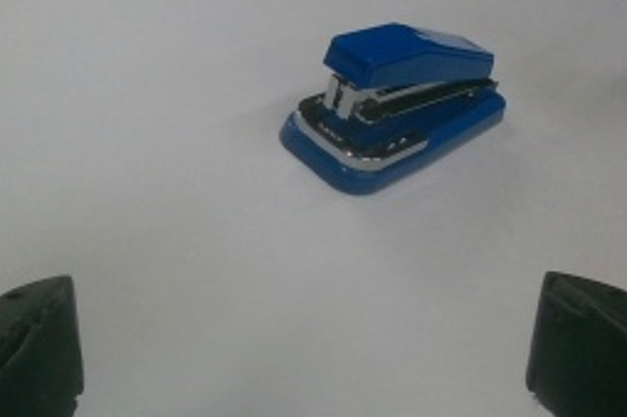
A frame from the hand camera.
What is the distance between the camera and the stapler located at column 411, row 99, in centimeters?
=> 25.2
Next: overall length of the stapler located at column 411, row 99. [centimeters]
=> 10.4
